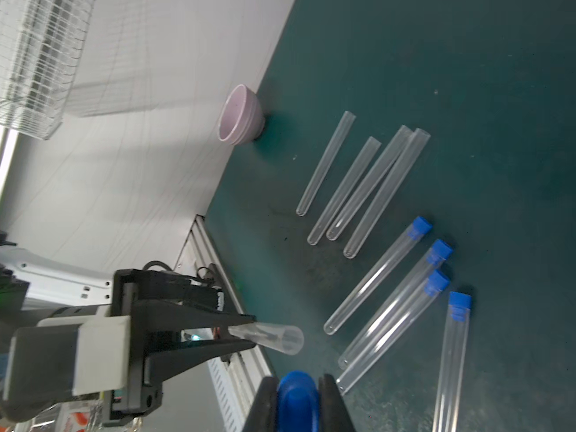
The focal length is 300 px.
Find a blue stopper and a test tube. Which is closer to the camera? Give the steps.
Blue stopper: pixel (296, 389), depth: about 8.3 cm
Test tube: pixel (419, 227), depth: about 28.2 cm
Compare the depths: 8.3 < 28.2
Closer: blue stopper
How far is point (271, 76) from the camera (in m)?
0.66
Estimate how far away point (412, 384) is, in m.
0.26
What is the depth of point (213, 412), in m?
0.48
